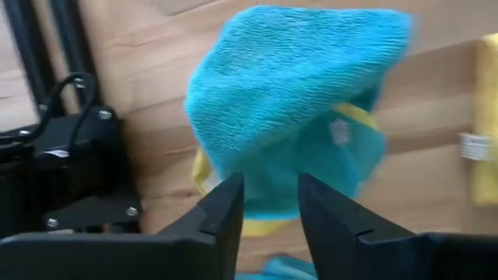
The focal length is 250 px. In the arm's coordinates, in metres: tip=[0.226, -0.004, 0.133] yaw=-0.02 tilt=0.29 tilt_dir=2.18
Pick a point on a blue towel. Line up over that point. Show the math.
Blue towel: at (292, 85)
Spot straight below the gripper: (282, 159)
Gap right in the picture ~ 0.006 m
Gap up in the picture ~ 0.048 m
Picture right, in the arm's axes = (cos(yaw), sin(yaw)) = (cos(-0.02), sin(-0.02)) = (1.000, -0.020)
Picture up, in the arm's axes = (-sin(yaw), cos(yaw)) = (0.020, 1.000)
Move = gap right * picture right + gap up * picture up = 0.006 * (1.000, -0.020) + 0.048 * (0.020, 1.000) = (0.007, 0.048) m
Target = tip + move = (0.226, -0.004) + (0.007, 0.048) = (0.233, 0.044) m
Distance to move = sqrt(0.007**2 + 0.048**2) = 0.049 m
Lined up already (within 0.02 m)? 0.049 >= 0.02, so no
